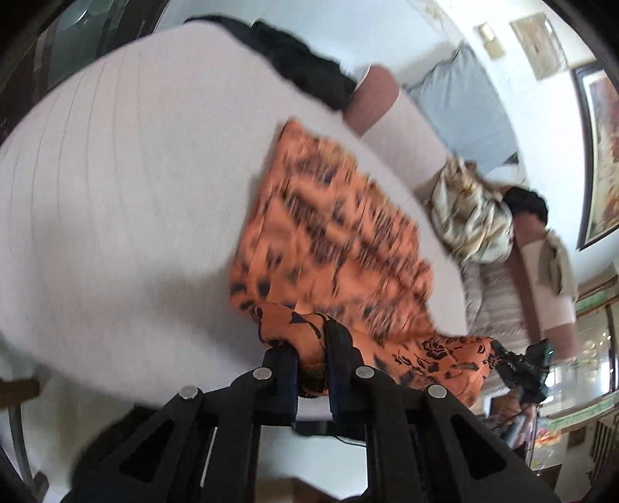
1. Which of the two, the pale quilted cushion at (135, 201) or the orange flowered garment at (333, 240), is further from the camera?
The orange flowered garment
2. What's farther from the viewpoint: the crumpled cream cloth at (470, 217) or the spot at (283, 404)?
The crumpled cream cloth at (470, 217)
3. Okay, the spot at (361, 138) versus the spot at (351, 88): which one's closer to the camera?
The spot at (351, 88)
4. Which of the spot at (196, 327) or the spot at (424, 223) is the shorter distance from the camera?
The spot at (196, 327)
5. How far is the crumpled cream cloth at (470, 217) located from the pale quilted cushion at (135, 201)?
0.859 m
